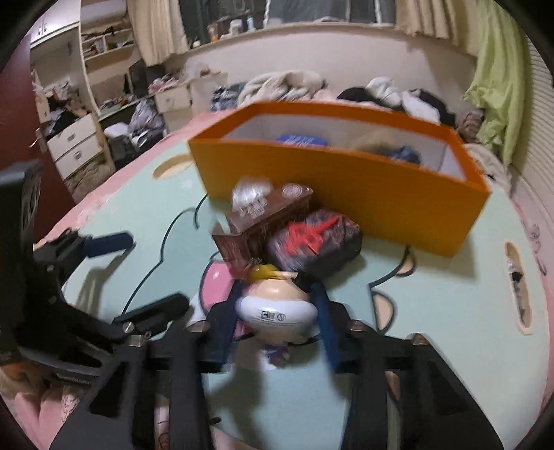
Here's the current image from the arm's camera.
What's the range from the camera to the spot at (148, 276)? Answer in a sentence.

Its depth is about 0.152 meters.

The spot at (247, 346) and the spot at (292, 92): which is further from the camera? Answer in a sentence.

That's the spot at (292, 92).

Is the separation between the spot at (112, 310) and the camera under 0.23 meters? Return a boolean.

True

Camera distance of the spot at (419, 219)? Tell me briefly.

Roughly 0.121 meters from the viewpoint.

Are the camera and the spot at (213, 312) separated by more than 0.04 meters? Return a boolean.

True

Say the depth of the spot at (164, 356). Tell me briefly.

Roughly 0.060 meters.

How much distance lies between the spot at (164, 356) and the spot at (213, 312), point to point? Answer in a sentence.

I get 0.032 meters.

